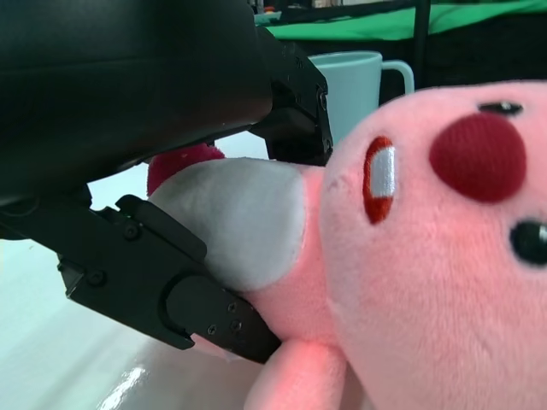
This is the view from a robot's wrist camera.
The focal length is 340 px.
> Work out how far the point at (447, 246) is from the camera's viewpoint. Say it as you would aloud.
sixty-seven millimetres
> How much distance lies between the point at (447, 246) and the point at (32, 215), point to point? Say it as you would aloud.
eighty-four millimetres
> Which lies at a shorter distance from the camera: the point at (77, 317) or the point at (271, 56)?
the point at (271, 56)
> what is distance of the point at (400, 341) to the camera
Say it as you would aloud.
sixty-nine millimetres
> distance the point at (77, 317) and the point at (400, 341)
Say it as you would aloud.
one hundred seventy-seven millimetres
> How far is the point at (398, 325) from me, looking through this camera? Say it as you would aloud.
sixty-nine millimetres
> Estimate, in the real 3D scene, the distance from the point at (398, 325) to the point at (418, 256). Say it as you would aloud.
fifteen millimetres
